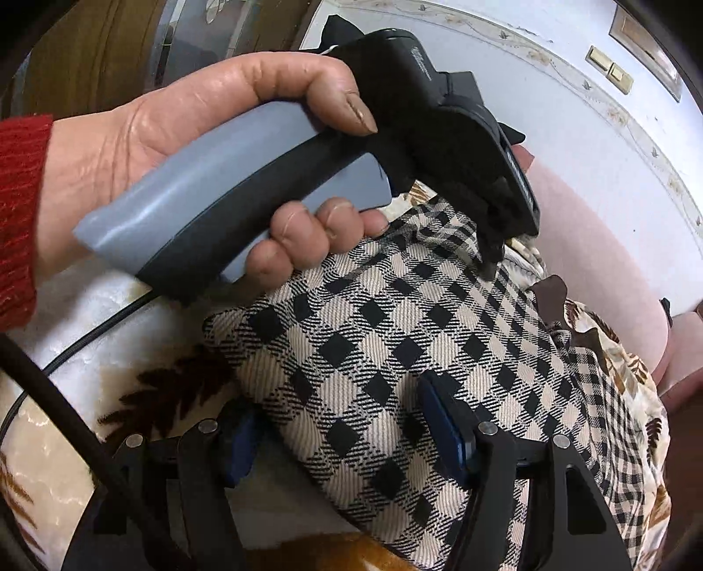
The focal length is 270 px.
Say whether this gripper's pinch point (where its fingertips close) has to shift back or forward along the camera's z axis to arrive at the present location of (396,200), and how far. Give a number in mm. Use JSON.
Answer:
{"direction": "forward", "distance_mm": 170}

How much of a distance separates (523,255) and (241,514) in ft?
1.810

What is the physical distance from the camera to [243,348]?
0.098 meters

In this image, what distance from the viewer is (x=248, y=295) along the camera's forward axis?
0.126m

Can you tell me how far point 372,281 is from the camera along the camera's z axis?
14.1 centimetres

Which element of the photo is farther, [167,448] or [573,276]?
[573,276]

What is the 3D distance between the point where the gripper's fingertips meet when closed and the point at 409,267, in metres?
0.072

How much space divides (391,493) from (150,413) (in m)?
0.097

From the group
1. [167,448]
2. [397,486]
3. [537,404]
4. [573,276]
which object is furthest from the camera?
[573,276]

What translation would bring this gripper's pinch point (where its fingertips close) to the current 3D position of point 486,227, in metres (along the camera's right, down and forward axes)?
(0.078, -0.079, 0.006)

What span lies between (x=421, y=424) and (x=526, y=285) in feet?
1.121

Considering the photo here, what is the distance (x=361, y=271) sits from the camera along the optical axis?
0.472 feet

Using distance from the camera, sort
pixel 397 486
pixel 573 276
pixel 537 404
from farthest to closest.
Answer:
pixel 573 276, pixel 537 404, pixel 397 486

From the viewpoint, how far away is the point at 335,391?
101 mm

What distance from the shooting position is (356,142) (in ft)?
0.289

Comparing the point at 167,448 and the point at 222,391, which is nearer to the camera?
the point at 167,448

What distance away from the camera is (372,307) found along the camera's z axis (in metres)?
0.131

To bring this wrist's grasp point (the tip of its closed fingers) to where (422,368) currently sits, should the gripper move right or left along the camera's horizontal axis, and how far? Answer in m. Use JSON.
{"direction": "right", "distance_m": 0.033}

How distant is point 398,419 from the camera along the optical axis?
101mm

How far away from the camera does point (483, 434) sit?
0.070 metres

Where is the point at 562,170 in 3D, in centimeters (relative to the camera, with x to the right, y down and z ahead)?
(64.0, -39.1, 53.7)

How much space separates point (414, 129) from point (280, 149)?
5.9 centimetres

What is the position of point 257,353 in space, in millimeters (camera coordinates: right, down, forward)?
(-34, 19, 99)

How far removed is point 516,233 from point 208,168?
5.74 inches

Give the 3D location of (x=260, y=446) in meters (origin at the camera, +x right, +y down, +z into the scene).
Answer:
(-0.033, 0.054, 0.088)

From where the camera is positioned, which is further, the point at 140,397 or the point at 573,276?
the point at 573,276

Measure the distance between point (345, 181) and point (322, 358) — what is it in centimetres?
6.9
